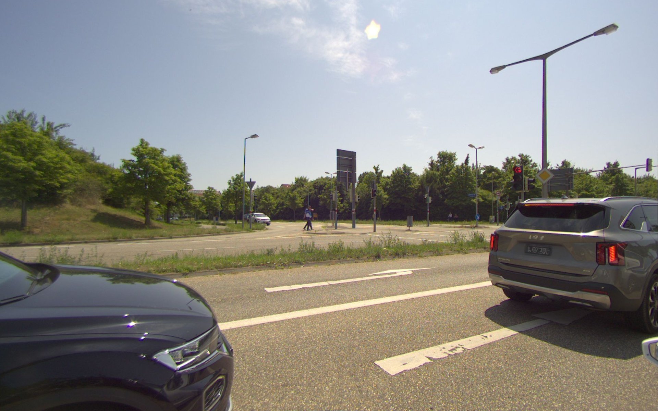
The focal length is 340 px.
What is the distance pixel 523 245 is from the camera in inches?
190

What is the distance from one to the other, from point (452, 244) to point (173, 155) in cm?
3470

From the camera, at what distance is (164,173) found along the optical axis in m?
29.8

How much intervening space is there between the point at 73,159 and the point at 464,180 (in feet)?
172

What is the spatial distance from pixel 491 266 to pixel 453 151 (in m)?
67.8

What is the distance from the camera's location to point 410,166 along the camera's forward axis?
62.8m

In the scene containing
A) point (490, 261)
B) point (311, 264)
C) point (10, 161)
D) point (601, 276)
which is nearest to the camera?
point (601, 276)

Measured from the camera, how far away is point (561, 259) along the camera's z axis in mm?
4313

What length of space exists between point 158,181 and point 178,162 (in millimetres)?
10422

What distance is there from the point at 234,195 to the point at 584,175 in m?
56.7

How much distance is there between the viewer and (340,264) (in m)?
8.86

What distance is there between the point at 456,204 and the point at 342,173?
3553cm

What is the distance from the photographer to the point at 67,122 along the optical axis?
33128mm

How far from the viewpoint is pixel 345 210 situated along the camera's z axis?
7152 cm

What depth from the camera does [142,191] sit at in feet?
90.4

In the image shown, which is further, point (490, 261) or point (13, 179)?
point (13, 179)

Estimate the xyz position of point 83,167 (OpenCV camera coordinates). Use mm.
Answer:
(-23723, -3714, 32209)

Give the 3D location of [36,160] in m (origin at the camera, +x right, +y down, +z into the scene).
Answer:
(-17.49, -2.70, 20.02)

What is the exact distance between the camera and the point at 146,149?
92.1 feet

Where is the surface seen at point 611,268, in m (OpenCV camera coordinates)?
(3.31, 0.69, 3.99)

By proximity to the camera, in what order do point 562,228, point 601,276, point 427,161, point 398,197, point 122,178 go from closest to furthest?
point 601,276, point 562,228, point 122,178, point 398,197, point 427,161

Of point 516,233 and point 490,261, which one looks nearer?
point 516,233

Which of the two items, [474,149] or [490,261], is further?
[474,149]
